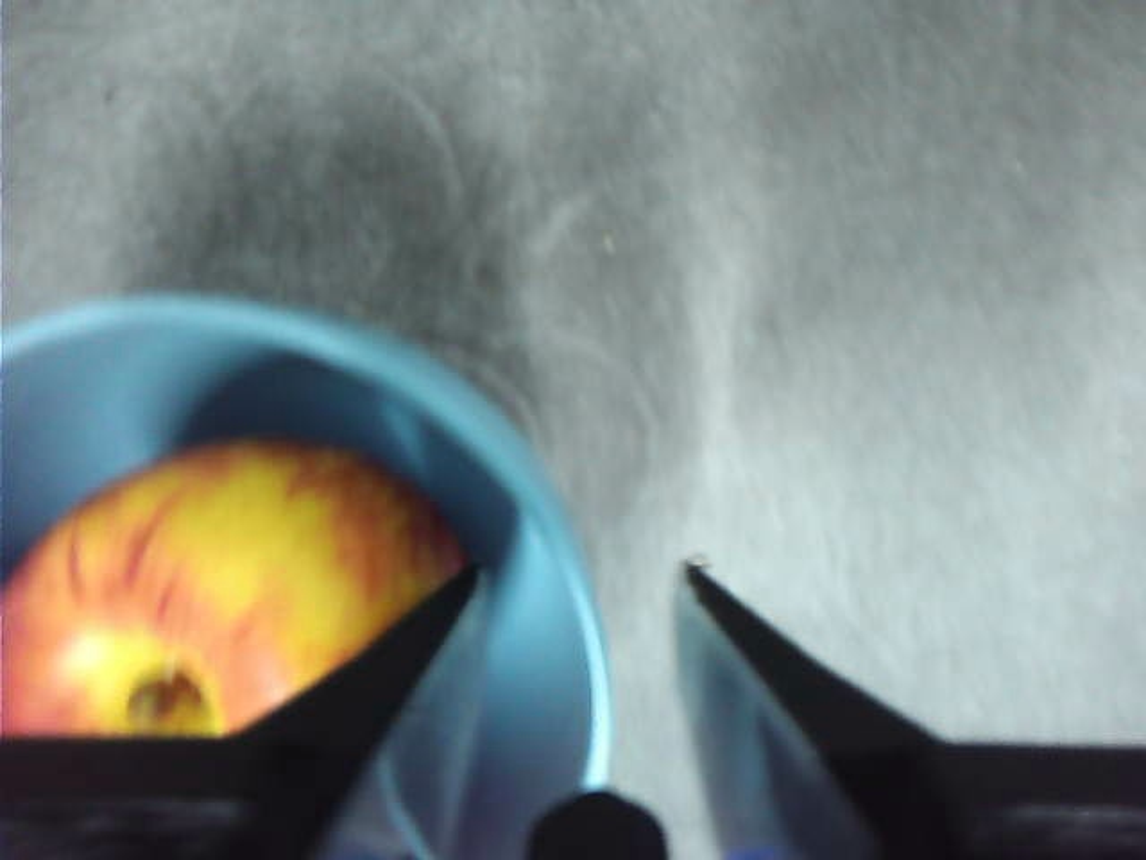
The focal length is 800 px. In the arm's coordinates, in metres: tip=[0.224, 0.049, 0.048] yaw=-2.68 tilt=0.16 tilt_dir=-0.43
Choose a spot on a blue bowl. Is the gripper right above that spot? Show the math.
Blue bowl: pixel (548, 627)
Where the gripper would land: (586, 583)
Offset right in the picture ≈ -0.007 m
Offset up in the picture ≈ -0.014 m
Picture right, in the arm's axes = (cos(yaw), sin(yaw)) = (cos(-2.68), sin(-2.68)) = (-0.895, -0.445)
Picture up, in the arm's axes = (-sin(yaw), cos(yaw)) = (0.445, -0.895)
Move = offset right * picture right + offset up * picture up = -0.007 * (-0.895, -0.445) + (-0.014) * (0.445, -0.895) = (0.000, 0.016) m
New position = tip + move = (0.224, 0.049) + (0.000, 0.016) = (0.224, 0.065) m
Distance to move = sqrt(0.000^2 + 0.016^2) = 0.016 m
Lined up (within 0.02 m)? 0.016 < 0.02, so yes
